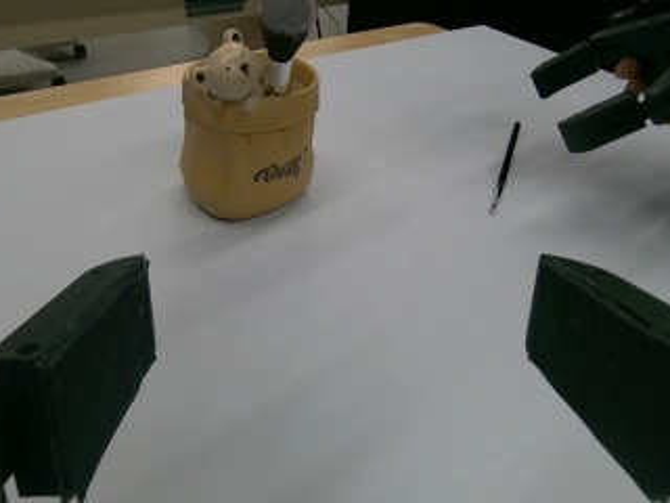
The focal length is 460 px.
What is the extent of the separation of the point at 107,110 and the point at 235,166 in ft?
0.62

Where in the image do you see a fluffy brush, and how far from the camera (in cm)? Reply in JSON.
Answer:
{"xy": [283, 32], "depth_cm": 18.3}

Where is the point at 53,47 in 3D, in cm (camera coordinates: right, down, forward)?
(-118.5, -86.0, 179.6)

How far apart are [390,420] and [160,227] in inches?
6.69

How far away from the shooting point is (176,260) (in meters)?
0.25

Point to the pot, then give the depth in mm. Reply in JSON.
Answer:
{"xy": [250, 143], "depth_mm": 244}

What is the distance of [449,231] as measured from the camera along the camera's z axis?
0.979 feet

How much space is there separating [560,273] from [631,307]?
14mm

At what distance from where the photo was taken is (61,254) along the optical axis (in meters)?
0.24

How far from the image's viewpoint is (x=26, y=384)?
0.06m

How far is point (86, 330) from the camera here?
0.226 feet

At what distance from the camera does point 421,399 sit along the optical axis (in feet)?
0.67

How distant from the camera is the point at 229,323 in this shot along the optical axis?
0.22 meters

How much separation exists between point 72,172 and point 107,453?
20.5cm

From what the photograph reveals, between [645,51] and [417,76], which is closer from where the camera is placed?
[645,51]

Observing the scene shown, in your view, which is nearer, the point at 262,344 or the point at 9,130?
the point at 262,344

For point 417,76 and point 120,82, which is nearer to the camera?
point 120,82

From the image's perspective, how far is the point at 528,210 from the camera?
0.33 metres

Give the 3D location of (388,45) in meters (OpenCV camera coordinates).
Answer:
(0.063, -0.249, 0.554)
